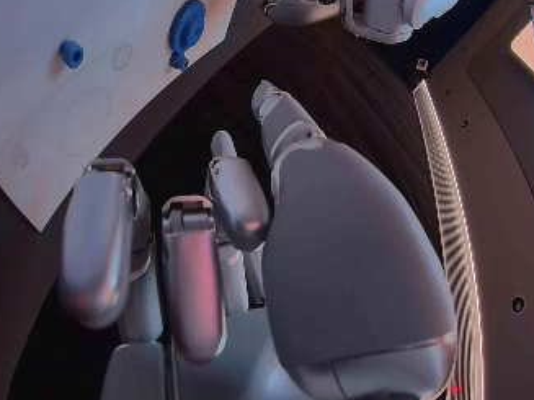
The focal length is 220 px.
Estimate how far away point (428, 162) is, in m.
1.82
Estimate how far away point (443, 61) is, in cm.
234.6
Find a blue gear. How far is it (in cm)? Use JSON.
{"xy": [186, 31], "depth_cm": 23.1}
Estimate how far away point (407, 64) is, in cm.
254.9
